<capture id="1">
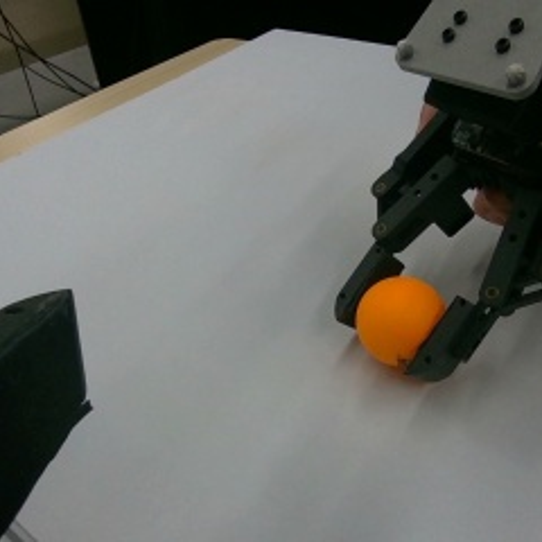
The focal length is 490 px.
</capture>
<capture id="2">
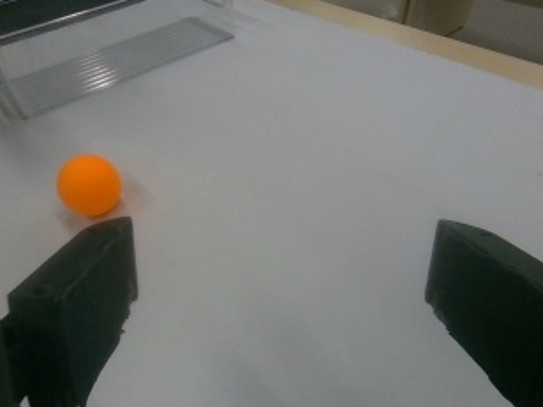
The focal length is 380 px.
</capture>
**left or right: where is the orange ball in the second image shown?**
left

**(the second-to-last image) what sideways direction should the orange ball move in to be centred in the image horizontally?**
left

